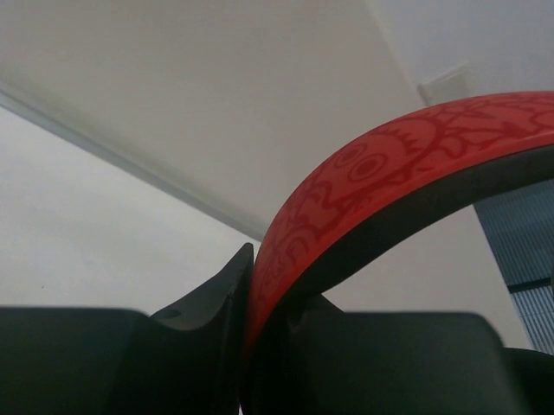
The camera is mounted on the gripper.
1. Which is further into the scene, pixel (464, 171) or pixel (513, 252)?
Pixel (513, 252).
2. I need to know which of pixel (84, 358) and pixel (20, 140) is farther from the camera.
Pixel (20, 140).
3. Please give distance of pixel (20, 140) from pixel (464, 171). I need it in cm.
68.9 cm.
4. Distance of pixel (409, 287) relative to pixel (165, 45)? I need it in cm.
77.6 cm.
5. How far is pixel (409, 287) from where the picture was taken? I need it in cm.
88.2 cm.
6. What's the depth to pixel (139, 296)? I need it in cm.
63.6 cm.
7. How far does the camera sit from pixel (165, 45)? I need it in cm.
50.2 cm.
